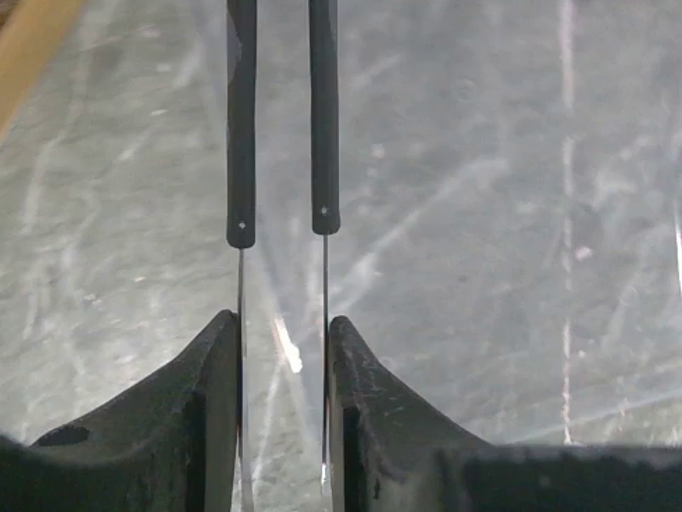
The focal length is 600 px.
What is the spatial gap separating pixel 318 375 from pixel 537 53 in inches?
7.94

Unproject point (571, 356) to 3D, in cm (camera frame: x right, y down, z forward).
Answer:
(13.2, 5.7, 35.1)

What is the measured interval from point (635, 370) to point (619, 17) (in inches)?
7.76

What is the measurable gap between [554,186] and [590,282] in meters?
0.06

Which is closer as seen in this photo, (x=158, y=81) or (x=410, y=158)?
(x=158, y=81)

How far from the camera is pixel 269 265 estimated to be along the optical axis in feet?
1.02

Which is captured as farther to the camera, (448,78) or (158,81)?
(448,78)

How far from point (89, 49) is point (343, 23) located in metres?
0.12

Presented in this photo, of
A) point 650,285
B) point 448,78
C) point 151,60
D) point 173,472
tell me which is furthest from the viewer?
point 650,285

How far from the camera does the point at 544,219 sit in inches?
12.88

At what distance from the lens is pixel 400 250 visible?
0.32 m

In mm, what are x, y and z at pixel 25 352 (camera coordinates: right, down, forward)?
(-164, 50, 304)

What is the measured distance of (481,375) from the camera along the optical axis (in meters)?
0.35

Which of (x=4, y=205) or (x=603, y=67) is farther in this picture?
(x=603, y=67)

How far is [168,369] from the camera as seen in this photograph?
10.3 centimetres

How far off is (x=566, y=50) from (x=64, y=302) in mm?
283

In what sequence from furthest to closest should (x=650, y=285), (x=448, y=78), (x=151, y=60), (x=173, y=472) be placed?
(x=650, y=285)
(x=448, y=78)
(x=151, y=60)
(x=173, y=472)

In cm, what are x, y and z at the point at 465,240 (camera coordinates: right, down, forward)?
(6.5, -0.8, 32.4)

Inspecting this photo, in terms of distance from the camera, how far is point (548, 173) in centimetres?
32.1

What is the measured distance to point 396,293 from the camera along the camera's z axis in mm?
325

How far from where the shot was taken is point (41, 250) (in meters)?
0.29

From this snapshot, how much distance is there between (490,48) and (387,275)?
0.410 ft

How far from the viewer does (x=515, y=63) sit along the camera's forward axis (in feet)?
0.99
